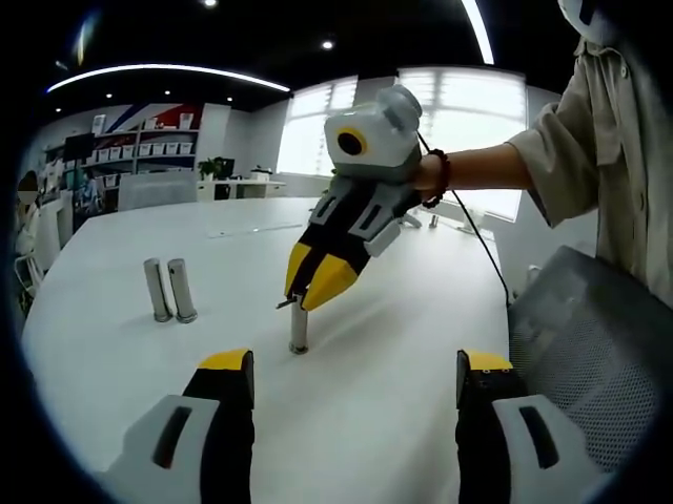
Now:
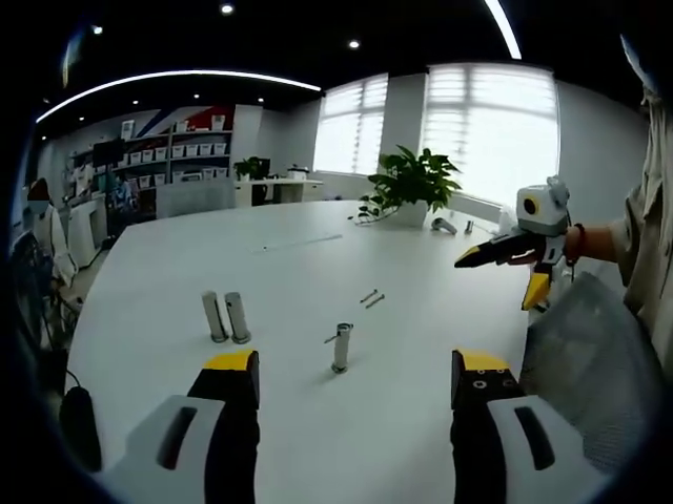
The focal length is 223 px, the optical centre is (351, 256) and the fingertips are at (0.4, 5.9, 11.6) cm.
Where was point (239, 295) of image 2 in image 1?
[183, 262]
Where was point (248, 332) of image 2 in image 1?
[194, 310]
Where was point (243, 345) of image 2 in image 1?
[188, 325]
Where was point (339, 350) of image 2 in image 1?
[296, 331]
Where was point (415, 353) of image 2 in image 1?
[387, 337]
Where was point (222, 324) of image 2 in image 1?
[166, 303]
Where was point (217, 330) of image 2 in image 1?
[160, 309]
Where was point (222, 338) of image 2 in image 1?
[165, 317]
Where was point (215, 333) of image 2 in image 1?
[158, 312]
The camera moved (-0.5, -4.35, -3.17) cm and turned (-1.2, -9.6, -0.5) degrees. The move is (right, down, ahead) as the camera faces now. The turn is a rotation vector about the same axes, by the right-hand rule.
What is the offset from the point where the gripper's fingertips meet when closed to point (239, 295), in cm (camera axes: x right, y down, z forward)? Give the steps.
In image 1: (183, 262)
Lens distortion: too large to triangulate
Depth by eye ≈ 23.2 cm
Right of the camera ≈ -13.0 cm
Down from the camera ≈ 4.6 cm
Offset = (right, down, depth) - fingertips = (-13.0, 4.6, 23.2) - (0.4, 5.9, 11.6) = (-13.4, -1.3, 11.6) cm
Would closing now pinch that exact spot? no
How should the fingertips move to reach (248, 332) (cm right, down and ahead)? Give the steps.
In image 1: (194, 310)
Lens distortion: significant, but it mostly cancels in the depth
Corrected for the turn = (194, 310) rotated by (1.2, 9.6, 0.5) degrees = (245, 299)
Shift in y = 299 - 332 = -33 px
Pixels from centre = 299 - 256 = 43 px
Depth = (focal length * move down - pixels from centre * move ahead) / shift = (223 * (-4.35) - 43 * (-3.17)) / (-33) = (-970.05 - (-136.31)) / (-33) = -833.74 / (-33) = 25.3 cm
Right of the camera ≈ -13.3 cm
Down from the camera ≈ 9.8 cm
Offset = (right, down, depth) - fingertips = (-13.3, 9.8, 25.3) - (0.4, 5.9, 11.6) = (-13.7, 3.9, 13.7) cm
Would closing now pinch that exact spot? no
